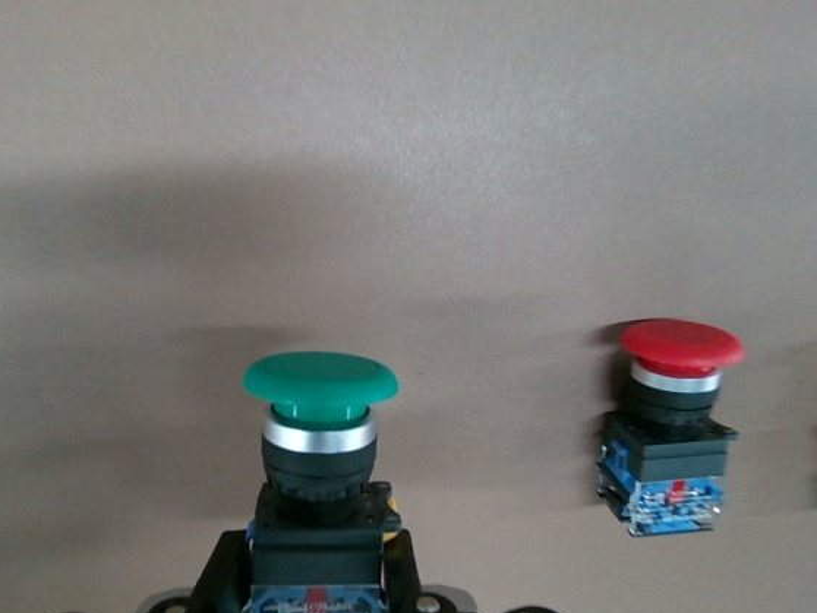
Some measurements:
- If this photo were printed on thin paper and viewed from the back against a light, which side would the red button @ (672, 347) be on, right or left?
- Left
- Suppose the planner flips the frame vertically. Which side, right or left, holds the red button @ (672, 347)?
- Right
